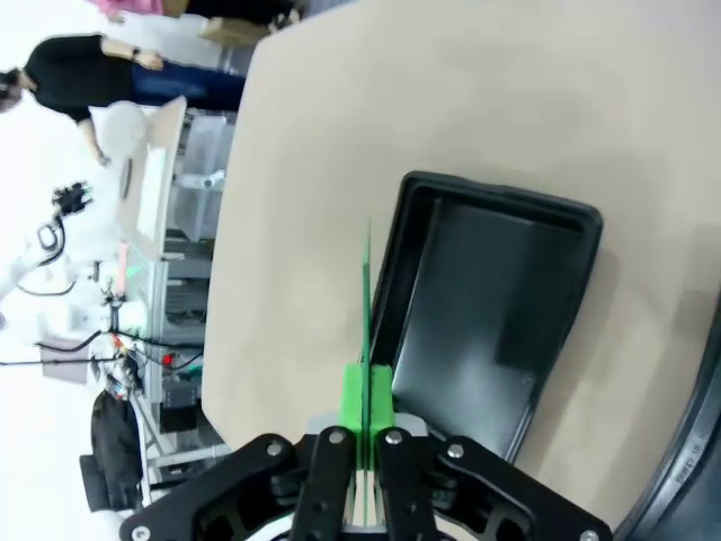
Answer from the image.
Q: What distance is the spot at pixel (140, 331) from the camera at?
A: About 142.9 centimetres.
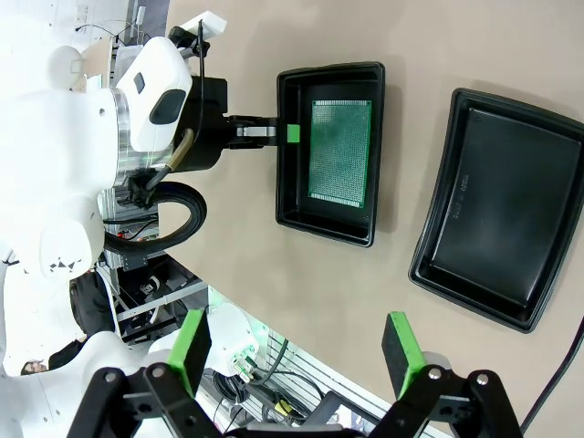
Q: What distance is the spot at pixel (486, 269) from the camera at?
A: About 28.0 centimetres.
